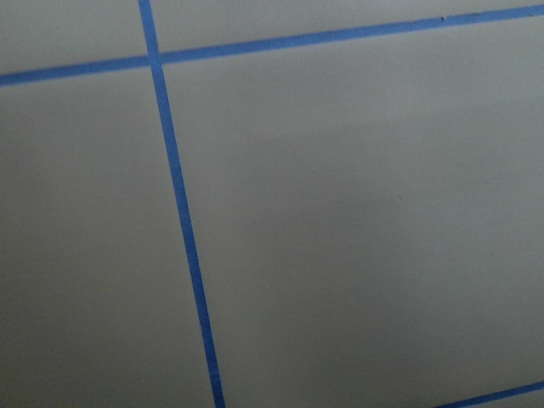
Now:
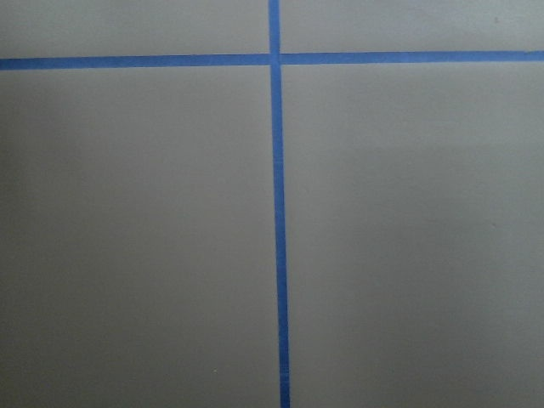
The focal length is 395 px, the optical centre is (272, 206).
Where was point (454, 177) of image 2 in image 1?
[355, 157]
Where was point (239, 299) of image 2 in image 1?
[157, 307]
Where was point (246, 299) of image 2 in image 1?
[164, 305]
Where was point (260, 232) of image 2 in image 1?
[167, 237]
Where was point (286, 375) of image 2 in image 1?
[215, 373]
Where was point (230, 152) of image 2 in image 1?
[123, 161]
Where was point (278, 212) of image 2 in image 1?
[182, 215]
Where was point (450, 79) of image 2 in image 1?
[337, 59]
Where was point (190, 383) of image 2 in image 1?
[121, 395]
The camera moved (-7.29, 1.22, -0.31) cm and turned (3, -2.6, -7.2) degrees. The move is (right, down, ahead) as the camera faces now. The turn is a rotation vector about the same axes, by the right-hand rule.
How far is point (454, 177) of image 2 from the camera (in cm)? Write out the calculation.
In image 1: (355, 157)
Lens distortion: small
Corrected for the turn = (355, 157) rotated by (-3, 2.6, 7.2) degrees = (378, 189)
Parallax in x = 378 − 454 = -76 px
Pixels from centre = 378 − 272 = 106 px
Depth = (focal length × move right − pixels from centre × move ahead) ÷ parallax = (395 × (-7.29) − 106 × (-0.31)) ÷ (-76) = (-2879.55 − (-32.86)) ÷ (-76) = -2846.69 ÷ (-76) = 37.5 cm
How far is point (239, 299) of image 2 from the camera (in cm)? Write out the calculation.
In image 1: (157, 307)
Lens distortion: small
Corrected for the turn = (157, 307) rotated by (-3, 2.6, 7.2) degrees = (162, 314)
Parallax in x = 162 − 239 = -77 px
Pixels from centre = 162 − 272 = -110 px
Depth = (focal length × move right − pixels from centre × move ahead) ÷ parallax = (395 × (-7.29) − (-110) × (-0.31)) ÷ (-77) = (-2879.55 − 34.1) ÷ (-77) = -2913.65 ÷ (-77) = 37.8 cm
